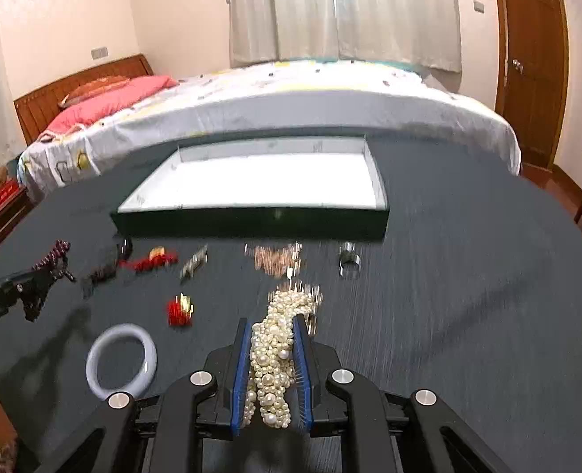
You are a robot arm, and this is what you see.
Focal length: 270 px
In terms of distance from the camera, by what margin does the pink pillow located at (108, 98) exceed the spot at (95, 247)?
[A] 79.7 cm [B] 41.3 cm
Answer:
[A] 79.7 cm
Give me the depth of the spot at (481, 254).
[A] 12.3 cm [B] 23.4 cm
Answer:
[B] 23.4 cm
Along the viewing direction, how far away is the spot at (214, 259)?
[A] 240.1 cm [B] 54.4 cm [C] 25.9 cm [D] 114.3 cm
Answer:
[C] 25.9 cm
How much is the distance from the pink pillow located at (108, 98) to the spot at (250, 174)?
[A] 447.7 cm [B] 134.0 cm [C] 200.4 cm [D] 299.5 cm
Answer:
[B] 134.0 cm
